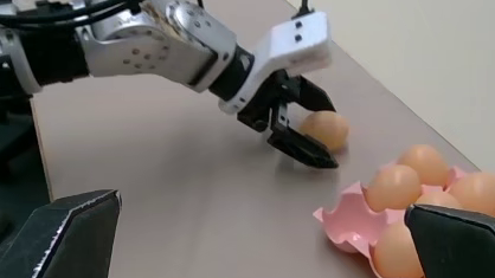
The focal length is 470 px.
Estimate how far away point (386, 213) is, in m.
0.356
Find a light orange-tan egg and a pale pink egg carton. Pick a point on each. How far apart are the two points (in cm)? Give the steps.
Light orange-tan egg: pixel (424, 159), depth ≈ 38.8 cm
Pale pink egg carton: pixel (353, 226), depth ≈ 36.9 cm
Gap in the image plane ≈ 8.4 cm
Depth gap = 38.8 - 36.9 = 1.9 cm
Straight-line distance = √(gap in the image plane² + depth gap²) = √(8.4² + 1.9²) = 8.6 cm
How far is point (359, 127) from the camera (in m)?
0.485
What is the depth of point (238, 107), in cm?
40.7
